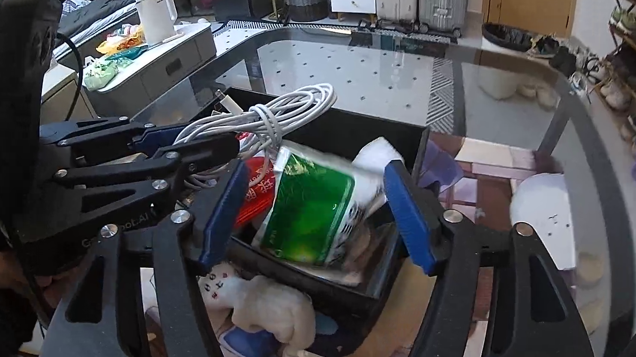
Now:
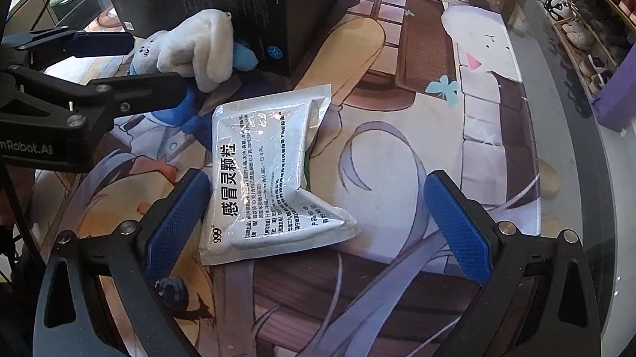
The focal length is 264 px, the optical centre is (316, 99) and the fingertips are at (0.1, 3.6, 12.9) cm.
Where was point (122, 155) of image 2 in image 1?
out of view
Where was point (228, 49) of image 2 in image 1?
[312, 330]
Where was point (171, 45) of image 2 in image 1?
[248, 315]
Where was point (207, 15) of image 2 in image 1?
[288, 301]
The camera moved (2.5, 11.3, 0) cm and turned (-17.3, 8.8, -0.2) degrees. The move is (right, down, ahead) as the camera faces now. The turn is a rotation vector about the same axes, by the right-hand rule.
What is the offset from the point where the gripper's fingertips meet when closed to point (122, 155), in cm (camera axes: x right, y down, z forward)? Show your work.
Same point in image 1: out of view, so can't triangulate
Depth by eye ≈ 12.3 cm
Right of the camera ≈ -11.6 cm
Down from the camera ≈ 3.3 cm
Offset = (right, down, depth) − fingertips = (-11.6, 3.3, 12.3) − (0.1, 3.6, 12.9) = (-11.7, -0.3, -0.6) cm
If I closed now, would that point be between the fingertips? no
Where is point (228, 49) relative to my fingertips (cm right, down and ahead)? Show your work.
Same point in image 1: (312, 330)
Lens distortion: too large to triangulate
Depth by eye ≈ 12.8 cm
Right of the camera ≈ -4.5 cm
Down from the camera ≈ -2.6 cm
Offset = (right, down, depth) − fingertips = (-4.5, -2.6, 12.8) − (0.1, 3.6, 12.9) = (-4.6, -6.2, -0.1) cm
If I closed now, would that point be between the fingertips? no
